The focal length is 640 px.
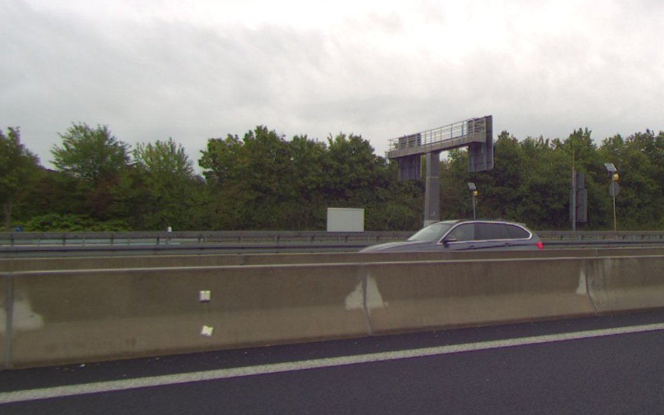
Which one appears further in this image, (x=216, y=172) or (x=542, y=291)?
(x=216, y=172)

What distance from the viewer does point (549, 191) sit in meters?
68.2

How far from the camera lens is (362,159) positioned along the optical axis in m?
68.7

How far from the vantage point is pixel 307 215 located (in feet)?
222

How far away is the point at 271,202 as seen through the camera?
67.4 meters

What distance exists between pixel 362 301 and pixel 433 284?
1.01 m

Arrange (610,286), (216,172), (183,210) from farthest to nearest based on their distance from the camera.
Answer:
(216,172), (183,210), (610,286)

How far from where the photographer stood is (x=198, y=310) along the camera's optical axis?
6.89 meters

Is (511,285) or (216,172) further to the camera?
(216,172)

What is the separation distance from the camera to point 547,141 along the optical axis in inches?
2983

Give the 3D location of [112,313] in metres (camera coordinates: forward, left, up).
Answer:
(6.54, 2.07, -0.98)

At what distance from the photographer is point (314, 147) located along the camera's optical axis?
72035 millimetres

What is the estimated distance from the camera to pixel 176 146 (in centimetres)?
6900

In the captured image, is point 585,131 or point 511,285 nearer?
point 511,285

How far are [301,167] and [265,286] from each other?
6316 centimetres

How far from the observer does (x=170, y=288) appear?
6.78m

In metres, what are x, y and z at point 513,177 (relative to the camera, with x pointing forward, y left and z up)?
(70.20, -20.49, 3.23)

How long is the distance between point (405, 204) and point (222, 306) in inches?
2437

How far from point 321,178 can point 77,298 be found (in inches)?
2444

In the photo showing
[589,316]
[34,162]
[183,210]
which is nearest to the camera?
[589,316]

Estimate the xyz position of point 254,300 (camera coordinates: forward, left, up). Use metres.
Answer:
(7.14, 0.81, -0.96)

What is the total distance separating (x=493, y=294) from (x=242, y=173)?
65.9 meters

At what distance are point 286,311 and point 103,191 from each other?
62901 millimetres
